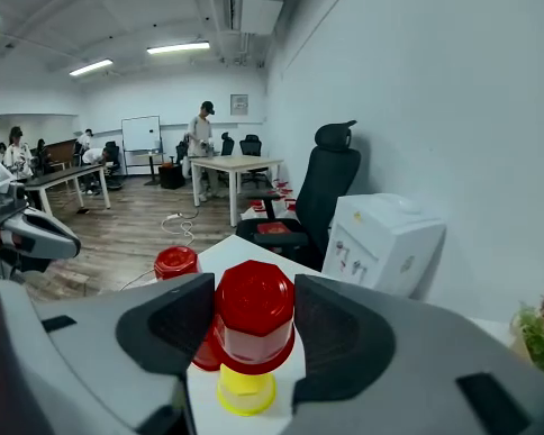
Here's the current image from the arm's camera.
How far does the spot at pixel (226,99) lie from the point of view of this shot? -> 372.7 centimeters
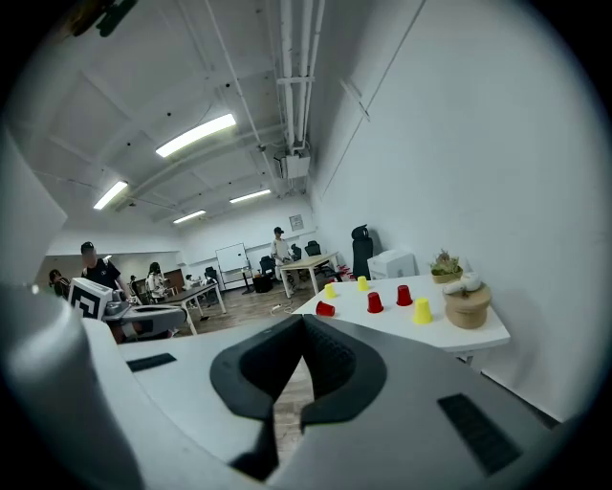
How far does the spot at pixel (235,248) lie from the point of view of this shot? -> 527.9 centimeters
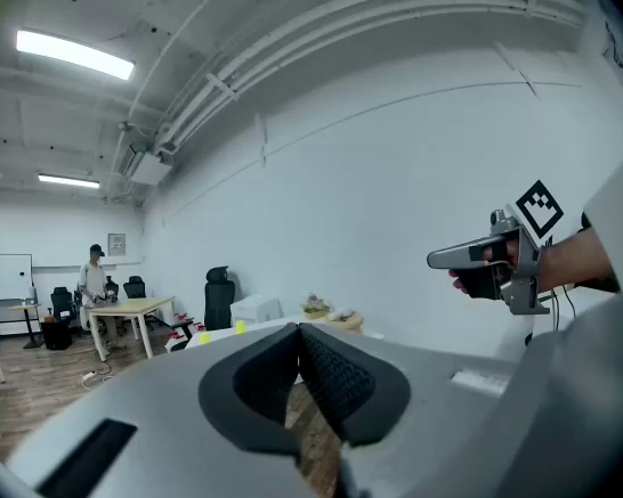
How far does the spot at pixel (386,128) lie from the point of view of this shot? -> 103.3 centimeters
